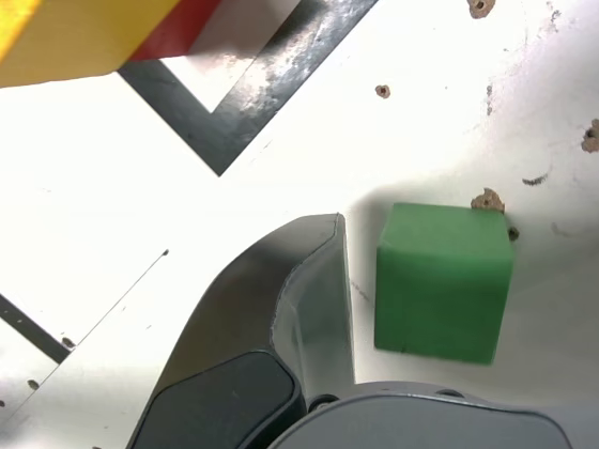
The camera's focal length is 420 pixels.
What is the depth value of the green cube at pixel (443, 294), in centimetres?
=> 12.8 cm
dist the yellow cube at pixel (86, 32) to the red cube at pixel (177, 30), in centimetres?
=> 4.3 cm
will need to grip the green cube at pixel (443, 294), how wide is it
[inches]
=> 1.6 in
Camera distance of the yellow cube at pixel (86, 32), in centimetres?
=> 9.3 cm
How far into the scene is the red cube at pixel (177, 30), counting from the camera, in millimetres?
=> 130 mm
